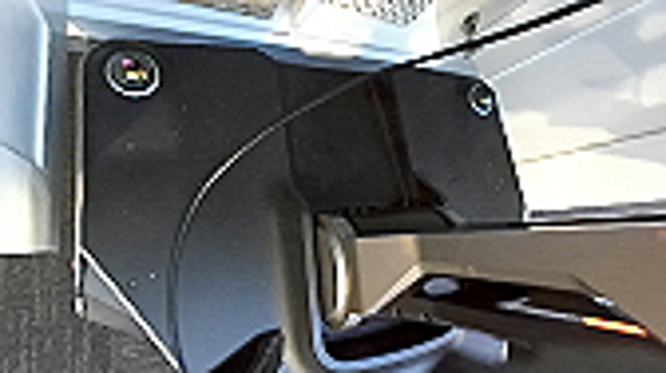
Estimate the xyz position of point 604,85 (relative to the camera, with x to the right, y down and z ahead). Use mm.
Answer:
(468, -188, 598)

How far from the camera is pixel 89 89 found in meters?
0.378

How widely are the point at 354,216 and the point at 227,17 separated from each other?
494 mm

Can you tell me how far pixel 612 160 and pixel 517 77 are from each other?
0.786ft

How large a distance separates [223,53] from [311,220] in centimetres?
24.8

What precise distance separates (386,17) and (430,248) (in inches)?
27.53

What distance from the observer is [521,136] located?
0.750 metres

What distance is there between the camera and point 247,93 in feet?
1.497

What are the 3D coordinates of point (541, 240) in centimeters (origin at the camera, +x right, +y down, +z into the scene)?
(12.0, 2.5, 20.0)

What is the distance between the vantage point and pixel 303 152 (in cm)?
50.1

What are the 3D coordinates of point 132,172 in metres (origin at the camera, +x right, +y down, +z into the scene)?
(-0.208, -0.025, 0.377)

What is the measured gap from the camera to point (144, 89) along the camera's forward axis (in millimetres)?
397

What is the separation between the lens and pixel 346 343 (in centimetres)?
45.8

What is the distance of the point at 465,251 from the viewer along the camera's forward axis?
24.4 cm

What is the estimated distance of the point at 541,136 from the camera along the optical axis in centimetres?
71.5

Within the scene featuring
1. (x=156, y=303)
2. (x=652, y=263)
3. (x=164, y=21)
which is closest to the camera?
(x=652, y=263)

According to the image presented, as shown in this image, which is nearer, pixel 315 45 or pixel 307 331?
pixel 307 331

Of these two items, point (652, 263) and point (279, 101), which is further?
point (279, 101)

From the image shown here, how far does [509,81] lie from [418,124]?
0.326 meters

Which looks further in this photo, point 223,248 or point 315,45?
point 315,45

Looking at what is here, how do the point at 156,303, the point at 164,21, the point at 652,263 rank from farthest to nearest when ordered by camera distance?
the point at 164,21
the point at 156,303
the point at 652,263

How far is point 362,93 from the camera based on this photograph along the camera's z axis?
0.588 meters

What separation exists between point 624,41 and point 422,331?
0.556m
